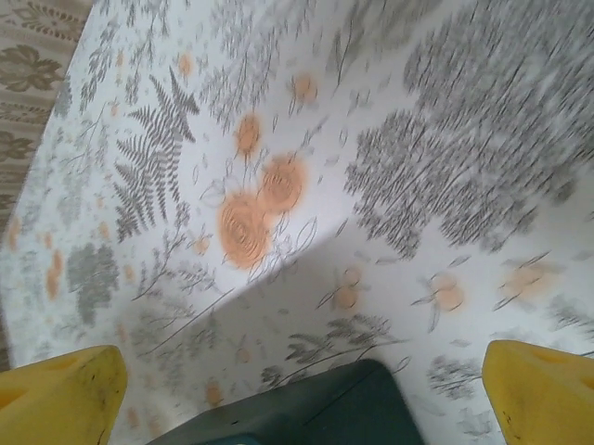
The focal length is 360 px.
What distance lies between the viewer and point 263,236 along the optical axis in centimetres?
20.6

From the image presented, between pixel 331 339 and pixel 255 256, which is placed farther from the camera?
pixel 255 256

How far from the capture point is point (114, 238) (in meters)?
0.328

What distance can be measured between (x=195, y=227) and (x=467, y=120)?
0.180 metres

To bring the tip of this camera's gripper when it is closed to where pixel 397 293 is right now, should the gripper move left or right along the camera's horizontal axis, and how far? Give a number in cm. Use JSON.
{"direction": "right", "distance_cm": 4.1}

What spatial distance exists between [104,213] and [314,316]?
249mm

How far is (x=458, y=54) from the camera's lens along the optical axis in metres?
0.135

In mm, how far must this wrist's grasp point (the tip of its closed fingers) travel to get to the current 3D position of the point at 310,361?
105

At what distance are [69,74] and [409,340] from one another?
41.0cm

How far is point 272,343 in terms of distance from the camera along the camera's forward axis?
0.208 metres

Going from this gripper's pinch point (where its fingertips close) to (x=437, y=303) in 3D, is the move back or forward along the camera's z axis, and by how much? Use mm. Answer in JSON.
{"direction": "forward", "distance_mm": 53}

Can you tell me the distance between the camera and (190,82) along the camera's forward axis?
24.0 centimetres

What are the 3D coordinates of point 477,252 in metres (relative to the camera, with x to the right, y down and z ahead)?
(0.067, 0.011, 0.135)

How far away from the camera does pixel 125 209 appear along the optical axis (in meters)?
0.310

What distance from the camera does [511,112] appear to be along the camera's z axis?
12.5 cm

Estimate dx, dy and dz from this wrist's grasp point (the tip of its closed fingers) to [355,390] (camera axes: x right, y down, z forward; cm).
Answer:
(2.0, 3.0, 4.8)

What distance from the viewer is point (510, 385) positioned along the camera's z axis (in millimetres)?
83

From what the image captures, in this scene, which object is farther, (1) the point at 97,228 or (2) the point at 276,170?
(1) the point at 97,228

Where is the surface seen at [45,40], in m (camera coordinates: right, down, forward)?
(-0.264, -0.190, 0.373)

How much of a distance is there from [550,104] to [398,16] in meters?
0.069

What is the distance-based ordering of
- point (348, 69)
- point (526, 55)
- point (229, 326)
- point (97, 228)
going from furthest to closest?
point (97, 228) > point (229, 326) > point (348, 69) > point (526, 55)

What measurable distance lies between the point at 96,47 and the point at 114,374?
0.338 metres

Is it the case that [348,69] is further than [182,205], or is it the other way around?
[182,205]

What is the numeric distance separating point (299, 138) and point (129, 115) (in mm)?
183

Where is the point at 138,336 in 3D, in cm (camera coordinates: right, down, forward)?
(-13.9, 9.9, 31.0)

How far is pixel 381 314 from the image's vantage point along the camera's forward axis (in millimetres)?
163

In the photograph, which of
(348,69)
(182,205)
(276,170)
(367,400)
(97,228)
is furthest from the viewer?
(97,228)
